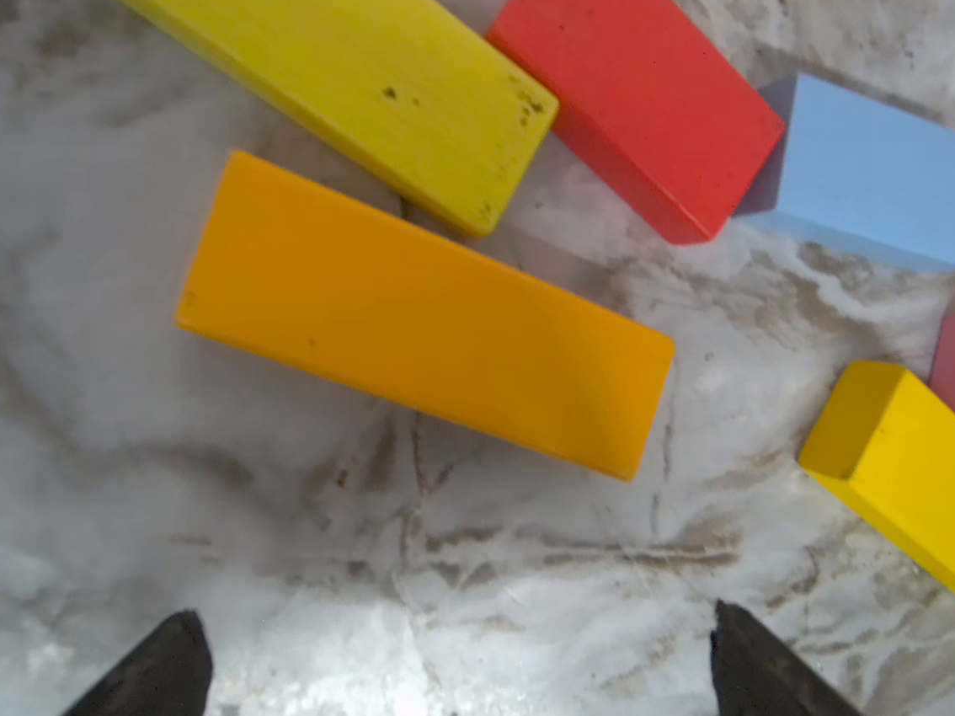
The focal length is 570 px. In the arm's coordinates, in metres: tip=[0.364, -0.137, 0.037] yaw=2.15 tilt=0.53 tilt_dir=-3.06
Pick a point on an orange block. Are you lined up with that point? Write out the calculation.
Orange block: pixel (329, 287)
Spot straight below the gripper: (423, 568)
Error right in the picture ≈ -0.021 m
Error up in the picture ≈ 0.056 m
Picture right, in the arm's axes = (cos(yaw), sin(yaw)) = (cos(2.15), sin(2.15)) = (-0.547, 0.837)
Picture up, in the arm's axes = (-sin(yaw), cos(yaw)) = (-0.837, -0.547)
Move = error right × picture right + error up × picture up = -0.021 × (-0.547, 0.837) + 0.056 × (-0.837, -0.547) = (-0.035, -0.048) m
New position = tip + move = (0.364, -0.137) + (-0.035, -0.048) = (0.329, -0.185) m
Distance to move = √((-0.035)² + (-0.048)²) = 0.059 m
Lined up (within 0.02 m)? 0.059 ≥ 0.02, so no
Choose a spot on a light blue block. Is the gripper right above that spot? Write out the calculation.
Light blue block: pixel (874, 182)
Spot straight below the gripper: (423, 568)
Error right in the picture ≈ 0.102 m
Error up in the picture ≈ 0.079 m
Picture right, in the arm's axes = (cos(yaw), sin(yaw)) = (cos(2.15), sin(2.15)) = (-0.547, 0.837)
Picture up, in the arm's axes = (-sin(yaw), cos(yaw)) = (-0.837, -0.547)
Move = error right × picture right + error up × picture up = 0.102 × (-0.547, 0.837) + 0.079 × (-0.837, -0.547) = (-0.122, 0.042) m
New position = tip + move = (0.364, -0.137) + (-0.122, 0.042) = (0.242, -0.095) m
Distance to move = √((-0.122)² + 0.042²) = 0.129 m
Lined up (within 0.02 m)? 0.129 ≥ 0.02, so no
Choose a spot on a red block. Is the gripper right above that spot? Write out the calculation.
Red block: pixel (666, 122)
Spot straight below the gripper: (423, 568)
Error right in the picture ≈ 0.047 m
Error up in the picture ≈ 0.088 m
Picture right, in the arm's axes = (cos(yaw), sin(yaw)) = (cos(2.15), sin(2.15)) = (-0.547, 0.837)
Picture up, in the arm's axes = (-sin(yaw), cos(yaw)) = (-0.837, -0.547)
Move = error right × picture right + error up × picture up = 0.047 × (-0.547, 0.837) + 0.088 × (-0.837, -0.547) = (-0.099, -0.009) m
New position = tip + move = (0.364, -0.137) + (-0.099, -0.009) = (0.265, -0.146) m
Distance to move = √((-0.099)² + (-0.009)²) = 0.099 m
Lined up (within 0.02 m)? 0.099 ≥ 0.02, so no
